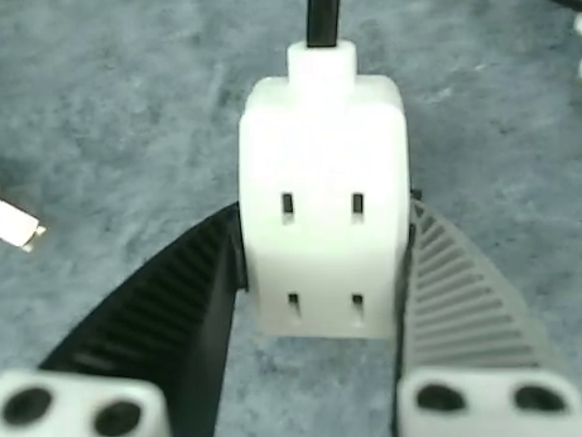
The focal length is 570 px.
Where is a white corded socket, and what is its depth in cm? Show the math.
Location: (323, 128)
Edge pixels: (239, 192), (407, 188)
Size in pixels = sqrt((407 - 239)**2 + (192 - 188)**2) = 168 px
Real size ~ 3.1 cm
Distance from the camera = focal length * real size / size in pixels = 570 * 3.1 / 168 = 10.5 cm
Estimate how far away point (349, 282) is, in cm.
10.9
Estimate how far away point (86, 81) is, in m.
0.13
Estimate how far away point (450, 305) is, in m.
0.09
